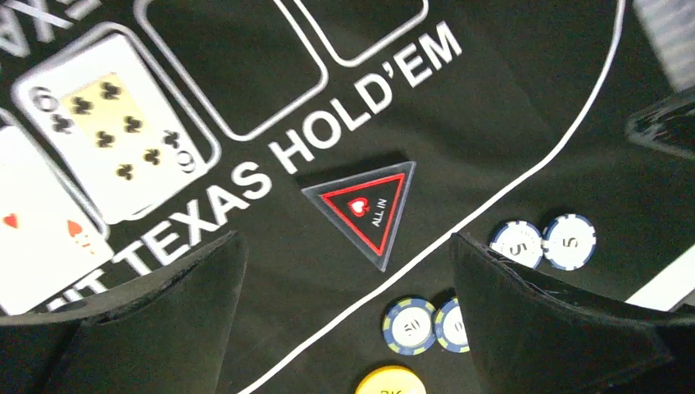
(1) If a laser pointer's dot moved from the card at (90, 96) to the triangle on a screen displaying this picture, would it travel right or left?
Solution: right
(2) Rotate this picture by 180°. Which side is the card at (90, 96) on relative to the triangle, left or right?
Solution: right
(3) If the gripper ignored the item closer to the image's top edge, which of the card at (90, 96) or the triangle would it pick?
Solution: the triangle
